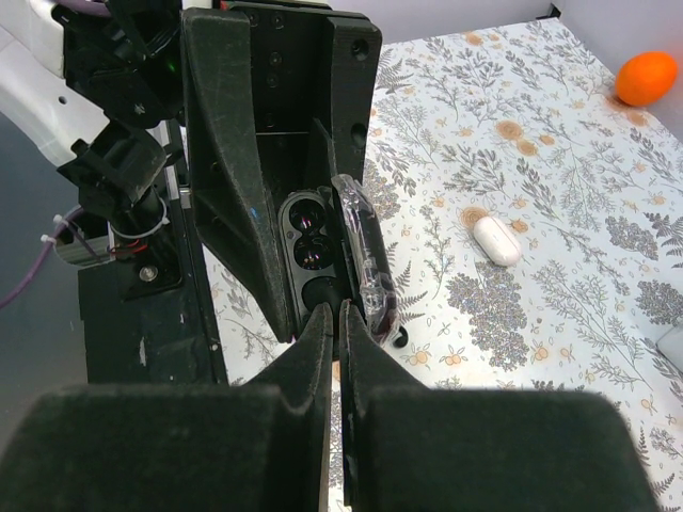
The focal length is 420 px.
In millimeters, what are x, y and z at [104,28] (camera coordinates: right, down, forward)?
(-143, -140, 249)

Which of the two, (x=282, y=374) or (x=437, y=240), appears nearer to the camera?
(x=282, y=374)

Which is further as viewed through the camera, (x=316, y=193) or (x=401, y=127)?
(x=401, y=127)

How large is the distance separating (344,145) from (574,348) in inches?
15.75

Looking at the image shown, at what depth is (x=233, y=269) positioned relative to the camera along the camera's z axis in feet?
0.607

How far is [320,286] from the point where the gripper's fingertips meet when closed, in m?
0.015

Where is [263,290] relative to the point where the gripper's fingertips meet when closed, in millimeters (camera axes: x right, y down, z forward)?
(-30, -7, 17)

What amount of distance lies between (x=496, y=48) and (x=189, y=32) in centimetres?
72.3

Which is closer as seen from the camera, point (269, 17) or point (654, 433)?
point (269, 17)

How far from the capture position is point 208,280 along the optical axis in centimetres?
47.6

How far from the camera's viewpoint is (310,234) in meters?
0.167

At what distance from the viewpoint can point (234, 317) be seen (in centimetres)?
45.3

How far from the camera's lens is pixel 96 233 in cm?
50.0

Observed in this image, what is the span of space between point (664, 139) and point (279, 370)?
75.8cm

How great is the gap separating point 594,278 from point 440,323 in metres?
0.203

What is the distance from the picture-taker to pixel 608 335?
0.459m

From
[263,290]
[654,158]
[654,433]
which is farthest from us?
[654,158]

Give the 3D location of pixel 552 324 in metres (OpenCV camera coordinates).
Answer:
(0.234, 0.071, 0.463)

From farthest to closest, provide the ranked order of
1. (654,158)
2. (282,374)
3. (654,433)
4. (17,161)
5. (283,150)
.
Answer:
(654,158)
(17,161)
(654,433)
(283,150)
(282,374)

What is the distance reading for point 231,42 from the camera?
145 millimetres

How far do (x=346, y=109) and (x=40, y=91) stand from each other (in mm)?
312

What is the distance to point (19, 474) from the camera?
0.031m

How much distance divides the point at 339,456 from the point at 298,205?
3.69 inches

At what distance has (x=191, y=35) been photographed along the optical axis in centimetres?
14.0

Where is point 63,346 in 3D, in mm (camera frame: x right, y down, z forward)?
(-289, 89, 431)

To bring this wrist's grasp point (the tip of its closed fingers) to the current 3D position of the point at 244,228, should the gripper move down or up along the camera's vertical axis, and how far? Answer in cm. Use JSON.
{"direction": "up", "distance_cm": 3.2}

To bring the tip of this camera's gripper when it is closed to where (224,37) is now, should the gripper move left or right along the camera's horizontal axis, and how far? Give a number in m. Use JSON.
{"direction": "left", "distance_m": 0.039}
